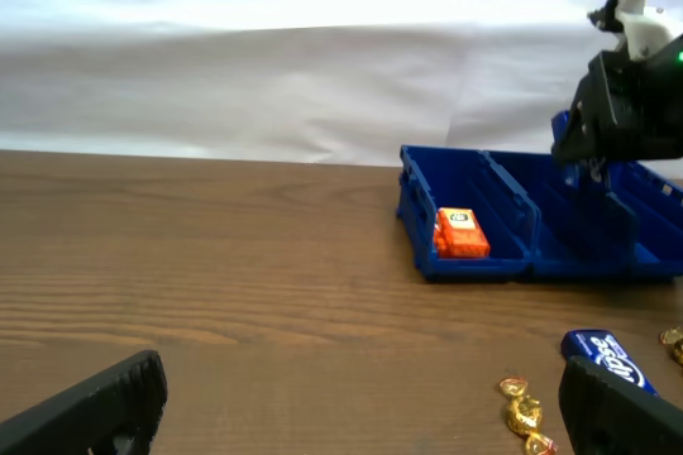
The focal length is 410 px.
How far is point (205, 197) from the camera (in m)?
0.504
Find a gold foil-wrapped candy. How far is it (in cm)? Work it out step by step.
Location: (524, 410)
Endpoints: (507, 424), (541, 411)
Size in pixels = sqrt((541 - 507)**2 + (424 - 411)**2) = 36 px
Actual size ~ 2.5 cm
Depth = focal length * actual size / size in pixels = 410 * 2.5 / 36 = 28.5 cm
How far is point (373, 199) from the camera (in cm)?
54.0
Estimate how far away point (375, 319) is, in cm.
35.3
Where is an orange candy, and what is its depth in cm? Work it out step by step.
Location: (462, 242)
Endpoints: (435, 232), (482, 232)
Size in pixels = 482 - 435 = 47 px
Actual size ~ 4.5 cm
Depth = focal length * actual size / size in pixels = 410 * 4.5 / 47 = 39.3 cm
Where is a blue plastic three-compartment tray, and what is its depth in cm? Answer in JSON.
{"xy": [569, 239], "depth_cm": 46.2}
